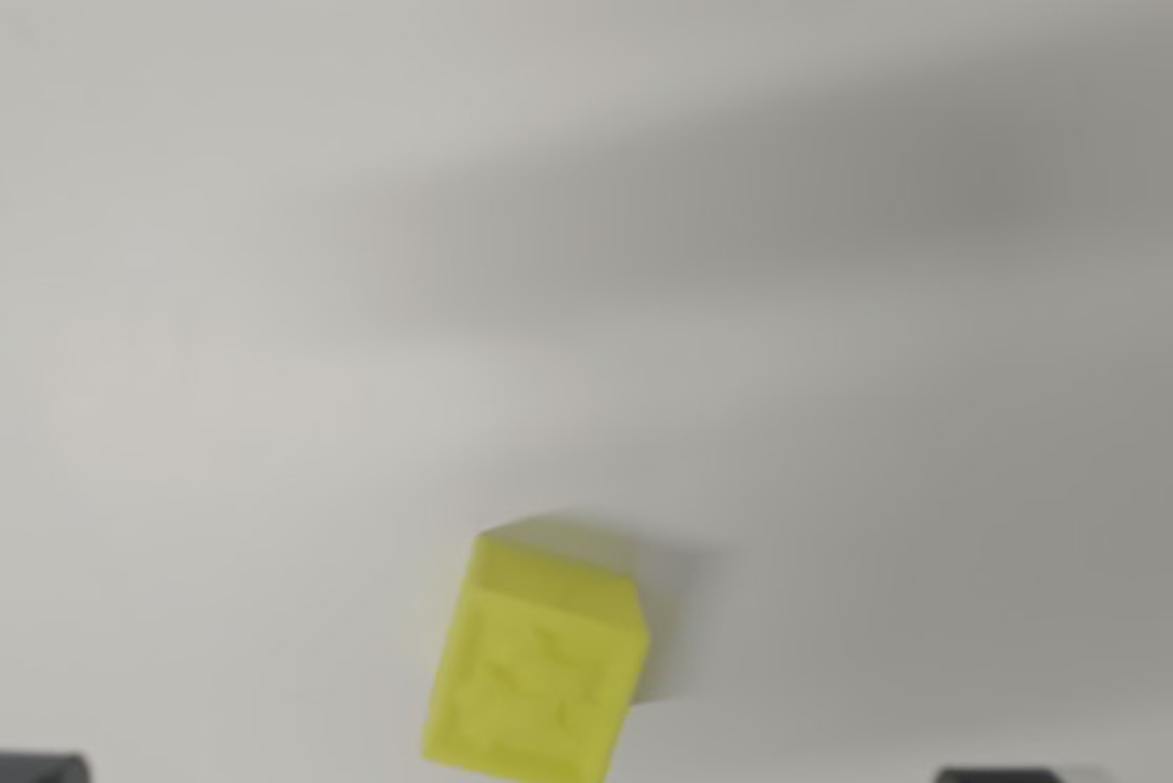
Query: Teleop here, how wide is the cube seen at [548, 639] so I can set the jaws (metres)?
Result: 0.055 metres
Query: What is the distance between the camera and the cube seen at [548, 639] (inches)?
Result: 11.8 inches
